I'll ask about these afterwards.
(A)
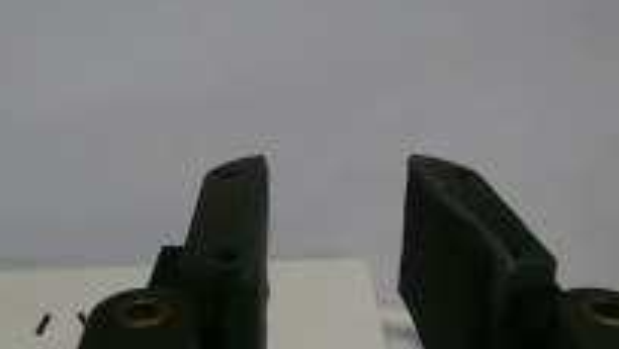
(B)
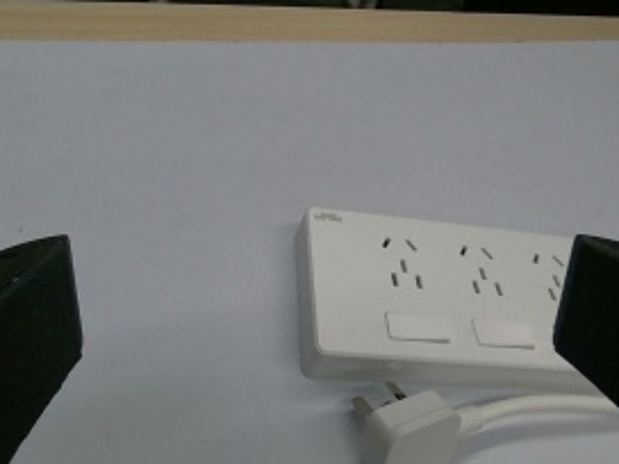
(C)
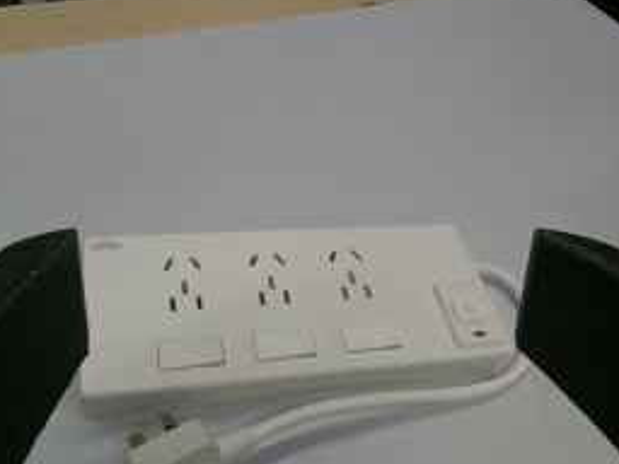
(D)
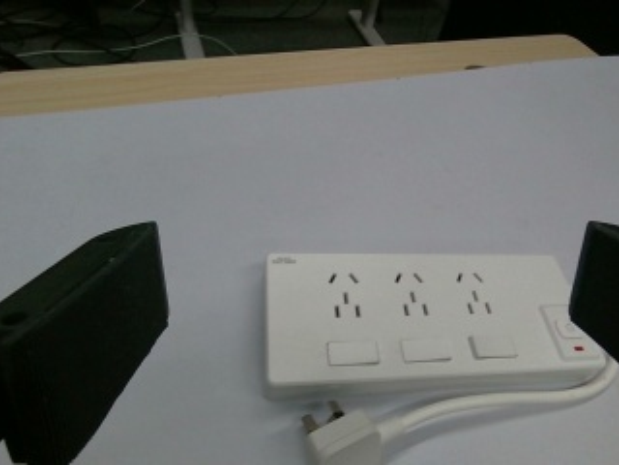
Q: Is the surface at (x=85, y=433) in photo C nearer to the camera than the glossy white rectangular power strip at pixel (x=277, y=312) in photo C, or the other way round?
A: surface at (x=85, y=433) in photo C
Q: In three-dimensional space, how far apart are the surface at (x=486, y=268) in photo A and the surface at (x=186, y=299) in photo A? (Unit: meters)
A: 0.04
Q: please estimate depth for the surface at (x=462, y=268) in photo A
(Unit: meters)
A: 0.09
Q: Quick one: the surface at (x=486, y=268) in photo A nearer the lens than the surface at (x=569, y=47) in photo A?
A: Yes.
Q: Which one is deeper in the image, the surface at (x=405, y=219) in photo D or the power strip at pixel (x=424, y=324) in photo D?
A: surface at (x=405, y=219) in photo D
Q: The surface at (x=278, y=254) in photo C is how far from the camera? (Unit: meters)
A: 0.28
